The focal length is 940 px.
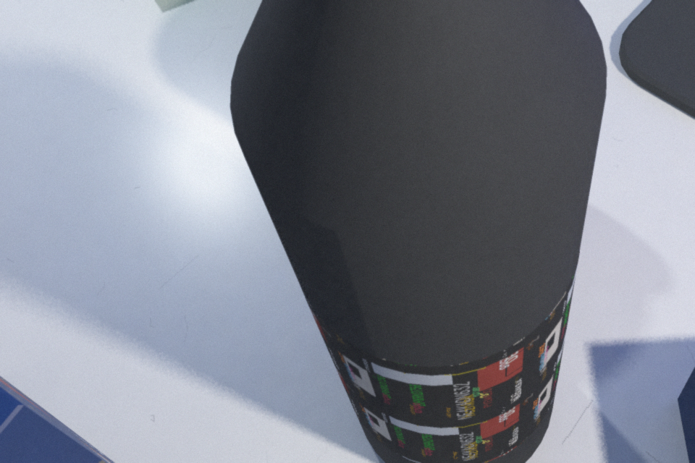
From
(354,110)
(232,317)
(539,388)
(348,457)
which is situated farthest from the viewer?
(232,317)

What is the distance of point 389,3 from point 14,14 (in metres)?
0.462

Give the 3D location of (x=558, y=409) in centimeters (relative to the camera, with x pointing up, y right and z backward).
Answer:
(-7.8, 9.3, -41.3)

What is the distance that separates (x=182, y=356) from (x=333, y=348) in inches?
6.67

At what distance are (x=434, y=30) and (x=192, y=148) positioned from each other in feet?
1.139

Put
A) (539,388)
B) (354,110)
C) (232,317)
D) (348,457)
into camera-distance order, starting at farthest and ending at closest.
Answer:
(232,317)
(348,457)
(539,388)
(354,110)

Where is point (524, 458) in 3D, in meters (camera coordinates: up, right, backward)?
(-0.095, 0.074, -0.396)

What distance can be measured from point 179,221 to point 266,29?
0.980 feet

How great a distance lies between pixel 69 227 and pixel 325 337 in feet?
0.790

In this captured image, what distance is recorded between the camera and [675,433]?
0.401 metres

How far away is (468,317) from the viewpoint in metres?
0.239

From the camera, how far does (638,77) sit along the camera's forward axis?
0.480m

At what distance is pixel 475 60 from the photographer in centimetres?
18.0

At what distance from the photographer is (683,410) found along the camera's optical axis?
1.309 ft

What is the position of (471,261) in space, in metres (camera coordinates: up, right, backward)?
(-0.007, 0.028, -0.211)

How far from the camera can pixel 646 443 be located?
1.316ft

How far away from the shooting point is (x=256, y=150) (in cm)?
21.1

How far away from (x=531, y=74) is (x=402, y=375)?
0.387 ft

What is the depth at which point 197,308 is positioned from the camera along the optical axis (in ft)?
1.513

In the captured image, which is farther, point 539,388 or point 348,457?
point 348,457

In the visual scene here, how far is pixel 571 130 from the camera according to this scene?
0.656ft

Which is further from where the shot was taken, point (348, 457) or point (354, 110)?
point (348, 457)

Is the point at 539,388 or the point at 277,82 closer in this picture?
the point at 277,82
